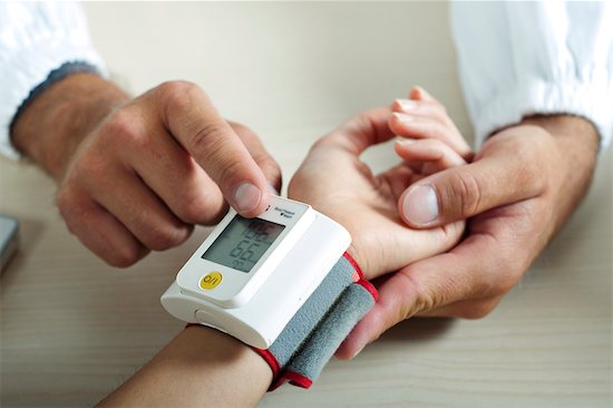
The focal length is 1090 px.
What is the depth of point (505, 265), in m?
0.518
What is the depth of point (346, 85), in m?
0.663
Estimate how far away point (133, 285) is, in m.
0.554
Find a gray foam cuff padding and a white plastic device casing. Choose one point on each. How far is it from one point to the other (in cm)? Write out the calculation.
Gray foam cuff padding: pixel (321, 324), depth ≈ 45.7 cm
White plastic device casing: pixel (271, 287), depth ≈ 43.7 cm
Gap across the image ≈ 2.7 cm
Depth gap = 45.7 − 43.7 = 2.0 cm
Straight-line distance = √(gap across the image² + depth gap²) = √(2.7² + 2.0²) = 3.4 cm
